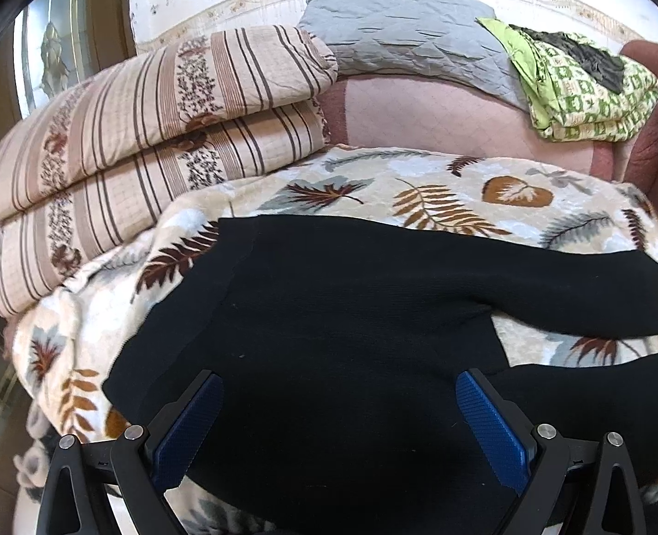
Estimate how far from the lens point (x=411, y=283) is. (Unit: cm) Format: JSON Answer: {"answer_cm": 30.5}
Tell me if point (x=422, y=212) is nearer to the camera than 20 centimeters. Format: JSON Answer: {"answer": false}
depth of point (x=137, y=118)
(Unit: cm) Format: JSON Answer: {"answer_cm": 41.4}
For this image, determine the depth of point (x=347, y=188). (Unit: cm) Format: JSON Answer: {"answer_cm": 56.4}
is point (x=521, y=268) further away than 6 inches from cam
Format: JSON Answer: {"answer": true}
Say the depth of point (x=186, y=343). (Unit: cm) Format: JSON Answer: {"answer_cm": 26.8}
